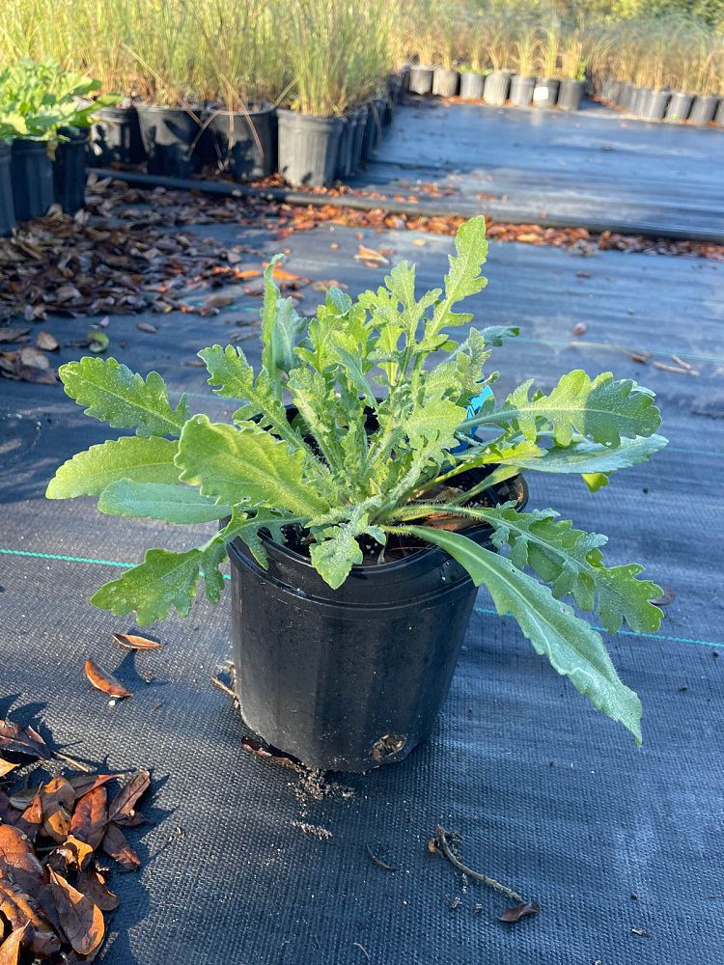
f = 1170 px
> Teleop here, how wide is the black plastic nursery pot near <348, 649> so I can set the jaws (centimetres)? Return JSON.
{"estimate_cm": 14.7}
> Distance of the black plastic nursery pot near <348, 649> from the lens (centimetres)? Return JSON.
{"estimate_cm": 65.6}
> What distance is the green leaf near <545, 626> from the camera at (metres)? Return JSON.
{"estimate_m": 0.594}
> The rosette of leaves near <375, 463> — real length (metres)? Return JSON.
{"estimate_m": 0.324}
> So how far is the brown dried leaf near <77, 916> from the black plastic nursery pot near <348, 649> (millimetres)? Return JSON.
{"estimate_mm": 200}
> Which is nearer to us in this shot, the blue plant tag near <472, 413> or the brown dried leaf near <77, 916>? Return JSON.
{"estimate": "brown dried leaf"}
